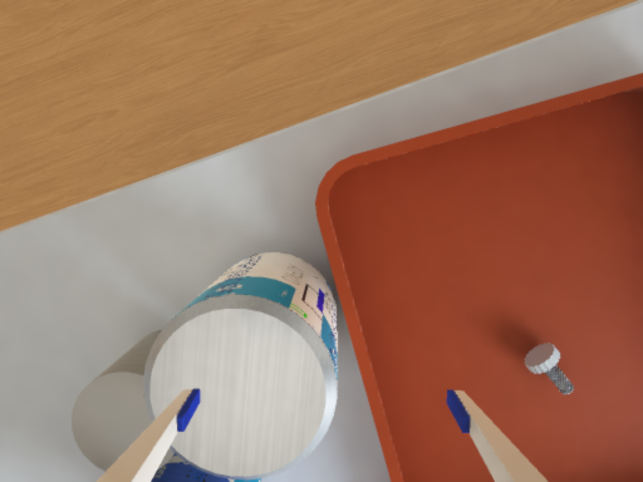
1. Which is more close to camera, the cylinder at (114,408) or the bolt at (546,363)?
The cylinder
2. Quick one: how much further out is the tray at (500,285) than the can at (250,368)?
Approximately 10.1 cm
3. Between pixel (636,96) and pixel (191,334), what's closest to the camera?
Pixel (191,334)
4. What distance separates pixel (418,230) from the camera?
Approximately 27.8 cm
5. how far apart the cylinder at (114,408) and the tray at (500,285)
Approximately 21.4 cm
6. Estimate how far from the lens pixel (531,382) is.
Approximately 28.8 cm
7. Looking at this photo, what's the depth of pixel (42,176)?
Approximately 95.6 cm
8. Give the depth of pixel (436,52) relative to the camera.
Approximately 90.4 cm
